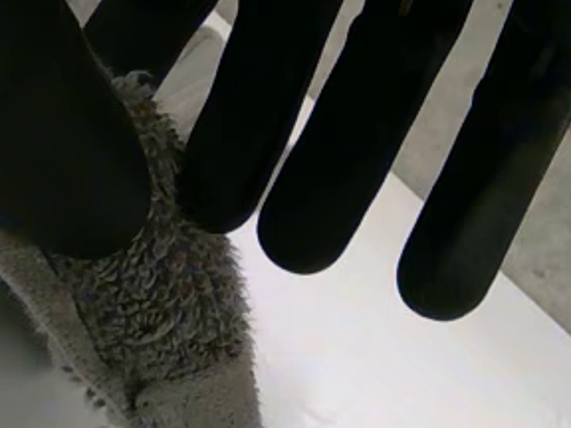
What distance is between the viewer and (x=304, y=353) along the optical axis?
1.014 ft

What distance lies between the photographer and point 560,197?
607 mm

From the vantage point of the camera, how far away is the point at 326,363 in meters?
0.315

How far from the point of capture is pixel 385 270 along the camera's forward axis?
1.461 feet

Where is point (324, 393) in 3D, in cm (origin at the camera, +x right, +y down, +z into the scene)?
(1.5, 6.9, 29.7)

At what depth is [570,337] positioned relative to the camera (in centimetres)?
62.2

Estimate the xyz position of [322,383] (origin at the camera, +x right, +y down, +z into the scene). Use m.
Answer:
(0.014, 0.066, 0.301)

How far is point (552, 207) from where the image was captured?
60.9cm

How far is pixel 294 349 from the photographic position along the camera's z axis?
1.007ft

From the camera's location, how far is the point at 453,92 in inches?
24.09

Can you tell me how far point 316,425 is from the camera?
0.276m

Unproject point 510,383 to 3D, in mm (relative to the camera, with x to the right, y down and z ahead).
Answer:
(125, 96, 445)
